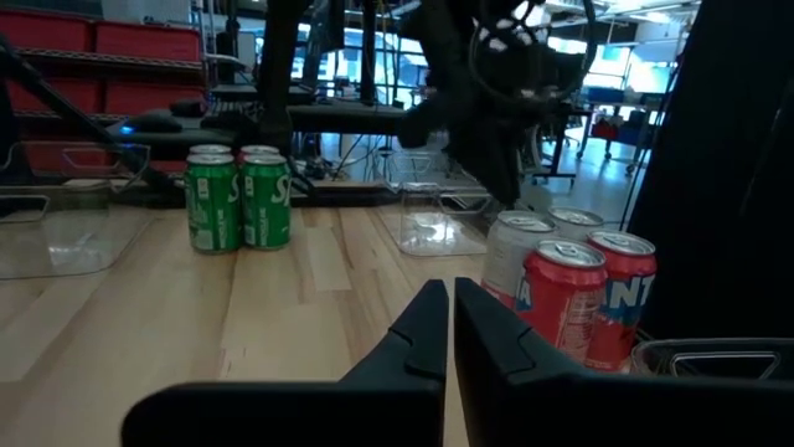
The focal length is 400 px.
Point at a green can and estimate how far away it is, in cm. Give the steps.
Pixel: (266, 173)
Edges: (266, 154), (268, 248)
Size in the image = sqrt((268 - 266)^2 + (248 - 154)^2) = 94 px
Real size ≈ 12.6 cm
Distance = focal length * real size / size in the image = 400 * 12.6 / 94 = 53.6 cm
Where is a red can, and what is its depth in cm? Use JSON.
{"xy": [561, 292], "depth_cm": 30.6}
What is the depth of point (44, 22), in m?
2.308
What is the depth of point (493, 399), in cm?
6.6
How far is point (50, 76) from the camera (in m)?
2.298
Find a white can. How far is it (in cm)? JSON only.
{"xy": [577, 221], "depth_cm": 39.7}
